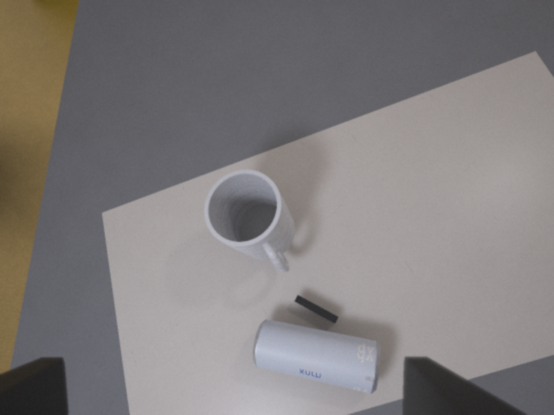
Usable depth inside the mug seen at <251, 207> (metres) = 0.10m
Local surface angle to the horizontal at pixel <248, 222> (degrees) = 1 degree
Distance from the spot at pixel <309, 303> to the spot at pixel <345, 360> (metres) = 0.08m
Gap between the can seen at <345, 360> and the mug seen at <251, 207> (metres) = 0.06m
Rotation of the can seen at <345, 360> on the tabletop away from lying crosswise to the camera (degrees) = 11 degrees
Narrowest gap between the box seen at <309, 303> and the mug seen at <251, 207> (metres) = 0.03m
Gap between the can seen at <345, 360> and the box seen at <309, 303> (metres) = 0.01m
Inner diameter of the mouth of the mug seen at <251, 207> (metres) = 0.08m
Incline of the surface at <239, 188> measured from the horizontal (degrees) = 89 degrees
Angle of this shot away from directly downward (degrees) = 21 degrees
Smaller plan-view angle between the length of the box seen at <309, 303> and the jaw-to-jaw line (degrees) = 29 degrees
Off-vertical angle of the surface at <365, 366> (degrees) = 87 degrees
